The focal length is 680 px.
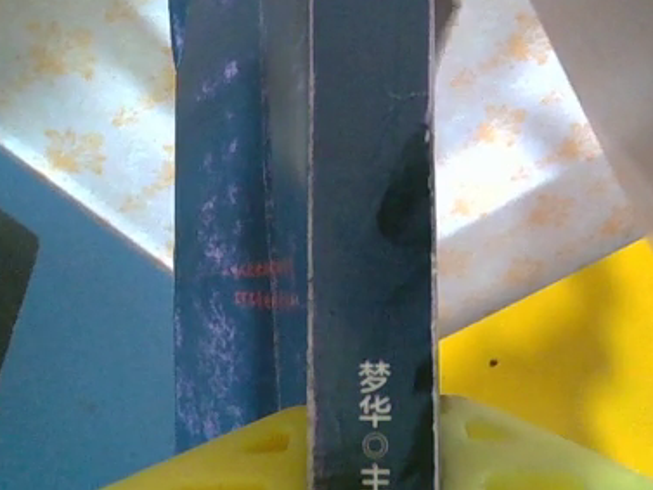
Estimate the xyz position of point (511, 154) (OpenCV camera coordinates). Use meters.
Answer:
(0.183, -0.089, 0.654)

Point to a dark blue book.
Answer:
[373,118]

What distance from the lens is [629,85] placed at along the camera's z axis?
0.188 meters

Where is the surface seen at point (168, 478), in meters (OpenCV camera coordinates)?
(-0.016, 0.024, 0.075)

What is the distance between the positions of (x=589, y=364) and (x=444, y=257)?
336 mm

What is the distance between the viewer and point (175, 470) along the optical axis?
0.077m

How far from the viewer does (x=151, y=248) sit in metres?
0.678

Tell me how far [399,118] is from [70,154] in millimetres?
573

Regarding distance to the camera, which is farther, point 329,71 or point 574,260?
point 574,260

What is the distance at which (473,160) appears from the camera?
0.652 m

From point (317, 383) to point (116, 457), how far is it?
0.912 ft

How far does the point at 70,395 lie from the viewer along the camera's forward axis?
1.006 ft

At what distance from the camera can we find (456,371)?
1.562 ft

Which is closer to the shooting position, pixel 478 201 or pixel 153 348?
pixel 153 348

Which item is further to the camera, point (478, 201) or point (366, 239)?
point (478, 201)

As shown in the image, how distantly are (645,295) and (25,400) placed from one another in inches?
13.94

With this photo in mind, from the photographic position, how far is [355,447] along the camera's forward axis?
2.47 inches

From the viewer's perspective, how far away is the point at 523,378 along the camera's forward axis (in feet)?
1.460
